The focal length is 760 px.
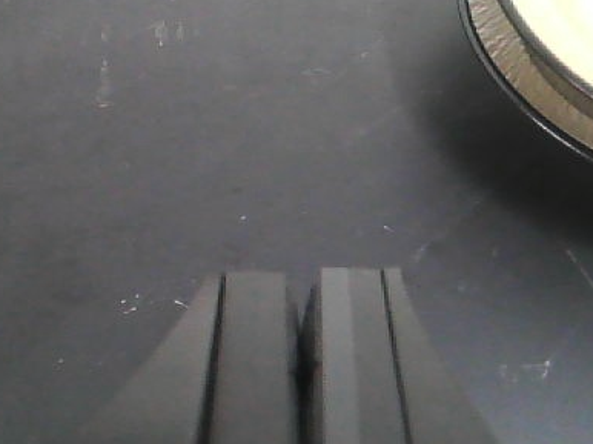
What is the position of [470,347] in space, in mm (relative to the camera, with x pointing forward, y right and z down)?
(325, 72, 52)

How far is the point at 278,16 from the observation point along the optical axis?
42.9 cm

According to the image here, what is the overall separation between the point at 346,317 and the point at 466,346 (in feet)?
0.769

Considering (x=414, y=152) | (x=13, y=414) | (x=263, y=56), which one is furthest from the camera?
(x=263, y=56)

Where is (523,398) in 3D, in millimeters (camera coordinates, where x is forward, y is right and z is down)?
(315, 90, 70)

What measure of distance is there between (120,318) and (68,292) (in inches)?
1.04

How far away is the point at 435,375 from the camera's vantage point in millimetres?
94

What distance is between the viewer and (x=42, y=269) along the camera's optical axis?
1.112 feet

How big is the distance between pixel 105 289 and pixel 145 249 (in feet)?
0.080

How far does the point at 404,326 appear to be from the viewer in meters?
0.102

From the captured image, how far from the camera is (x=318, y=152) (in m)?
0.377

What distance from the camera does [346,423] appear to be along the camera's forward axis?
3.35 inches

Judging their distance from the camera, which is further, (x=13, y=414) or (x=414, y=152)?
(x=414, y=152)

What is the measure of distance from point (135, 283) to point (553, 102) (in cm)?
19.8

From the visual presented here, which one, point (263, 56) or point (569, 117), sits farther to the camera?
point (263, 56)

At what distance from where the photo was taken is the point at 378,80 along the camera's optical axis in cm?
40.4

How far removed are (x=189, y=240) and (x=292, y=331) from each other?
25.1 cm

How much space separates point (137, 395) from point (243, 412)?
1.2cm

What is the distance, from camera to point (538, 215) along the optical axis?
36.2cm

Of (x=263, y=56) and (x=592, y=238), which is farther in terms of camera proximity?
(x=263, y=56)

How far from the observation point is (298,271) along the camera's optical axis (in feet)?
1.120

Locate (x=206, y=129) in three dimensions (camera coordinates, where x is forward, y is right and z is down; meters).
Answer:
(0.383, -0.046, -0.046)

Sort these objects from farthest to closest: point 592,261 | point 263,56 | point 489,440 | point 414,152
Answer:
point 263,56 > point 414,152 > point 592,261 > point 489,440
